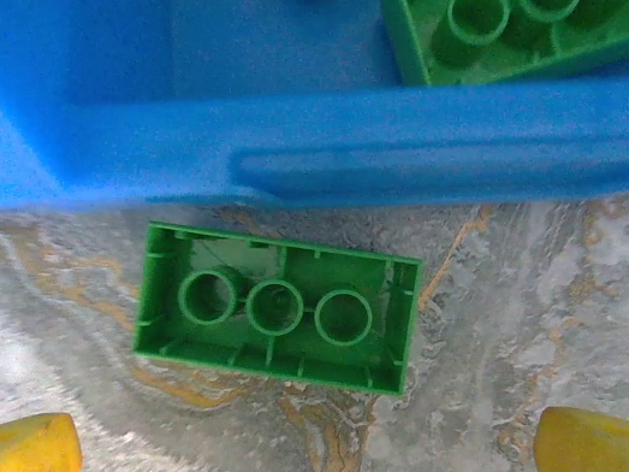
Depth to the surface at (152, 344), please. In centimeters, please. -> 11.2 centimeters
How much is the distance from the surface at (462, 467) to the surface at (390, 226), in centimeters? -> 6.9 centimeters
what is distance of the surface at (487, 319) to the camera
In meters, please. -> 0.127 meters
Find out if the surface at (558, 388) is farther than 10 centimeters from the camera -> yes
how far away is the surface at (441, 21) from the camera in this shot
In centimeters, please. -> 10.8 centimeters
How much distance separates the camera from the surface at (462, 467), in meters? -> 0.127 meters
